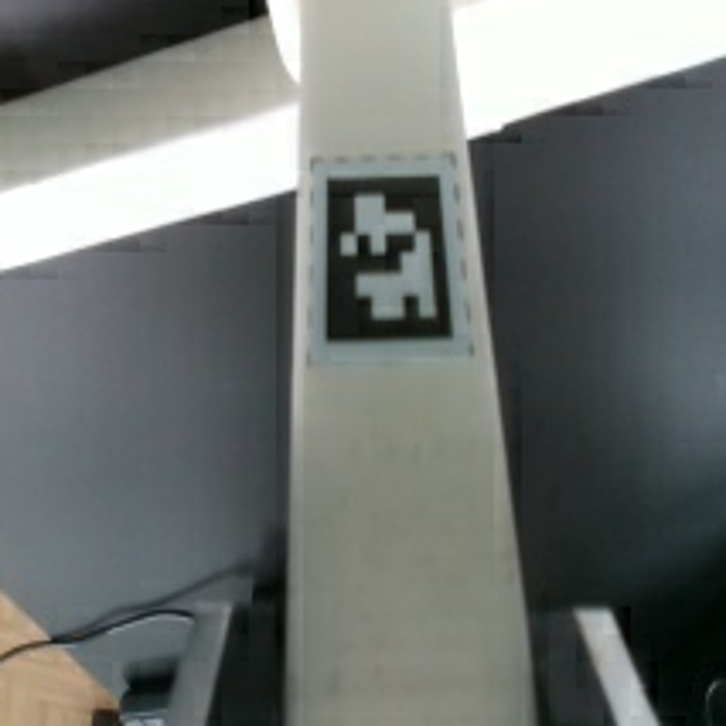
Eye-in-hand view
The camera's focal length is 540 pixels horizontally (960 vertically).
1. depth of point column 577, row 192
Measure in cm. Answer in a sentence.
The distance from the camera to point column 577, row 192 comes out to 23 cm.
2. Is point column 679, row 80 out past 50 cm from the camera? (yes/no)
no
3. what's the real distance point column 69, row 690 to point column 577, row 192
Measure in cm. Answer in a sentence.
Point column 69, row 690 and point column 577, row 192 sit about 295 cm from each other.
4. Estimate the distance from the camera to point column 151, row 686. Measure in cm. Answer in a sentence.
The range from the camera to point column 151, row 686 is 51 cm.
